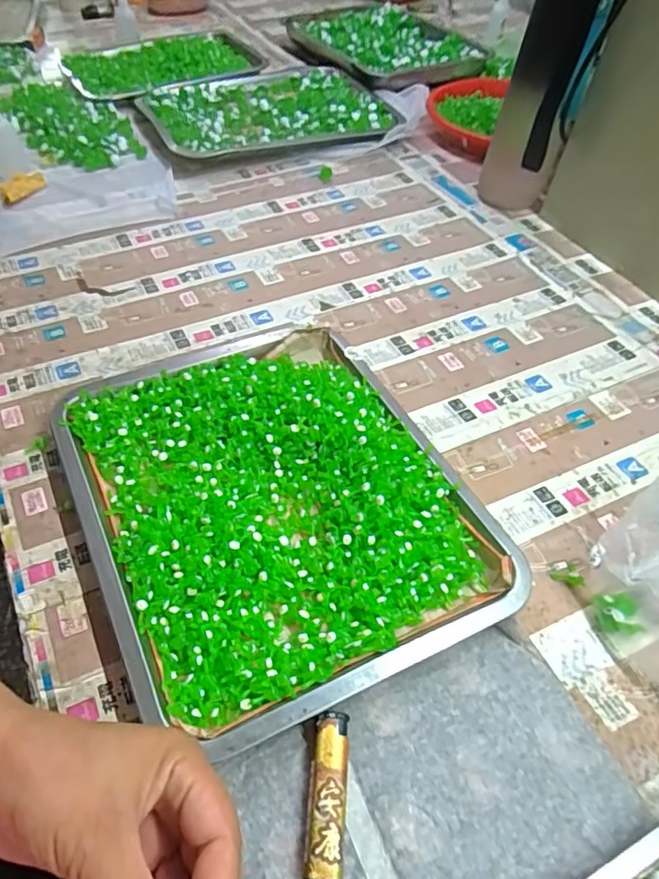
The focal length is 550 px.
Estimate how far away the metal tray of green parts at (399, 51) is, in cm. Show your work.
Opposite edges: (285, 23), (488, 54)
True size ≈ 36.1 cm
Size in the image = sqrt((488 - 285)^2 + (54 - 23)^2) = 205 px
Distance = focal length * true size / size in the image = 550 * 36.1 / 205 = 96.9 cm
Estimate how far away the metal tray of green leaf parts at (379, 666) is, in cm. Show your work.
Opposite edges: (139, 718), (511, 538)
True size ≈ 30.1 cm
Size in the image = sqrt((511 - 139)^2 + (718 - 538)^2) = 413 px
Distance = focal length * true size / size in the image = 550 * 30.1 / 413 = 40.1 cm
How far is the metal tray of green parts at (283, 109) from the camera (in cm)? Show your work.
Opposite edges: (152, 127), (381, 99)
True size ≈ 34.4 cm
Size in the image = sqrt((381 - 152)^2 + (127 - 99)^2) = 231 px
Distance = focal length * true size / size in the image = 550 * 34.4 / 231 = 81.9 cm
